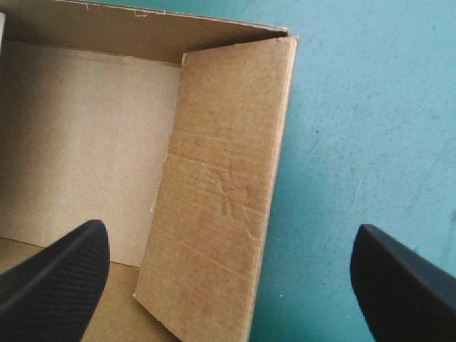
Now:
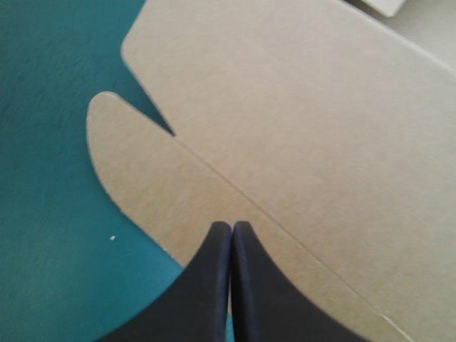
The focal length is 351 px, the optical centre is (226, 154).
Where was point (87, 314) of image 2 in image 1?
out of view
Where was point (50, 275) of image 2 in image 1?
out of view
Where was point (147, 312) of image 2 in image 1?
on the gripper
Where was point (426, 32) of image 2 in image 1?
out of view
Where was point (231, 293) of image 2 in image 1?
on the gripper
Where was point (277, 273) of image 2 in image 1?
on the gripper
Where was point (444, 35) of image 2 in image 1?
out of view
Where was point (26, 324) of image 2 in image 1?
out of view
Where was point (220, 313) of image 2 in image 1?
on the gripper
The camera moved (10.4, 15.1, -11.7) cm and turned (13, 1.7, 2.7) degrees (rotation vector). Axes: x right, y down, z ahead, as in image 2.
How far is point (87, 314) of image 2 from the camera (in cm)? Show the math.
Match in image 1: out of view, so can't triangulate
Depth ≈ 34.1 cm
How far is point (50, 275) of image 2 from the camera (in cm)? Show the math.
Match in image 1: out of view, so can't triangulate
Depth ≈ 35.5 cm
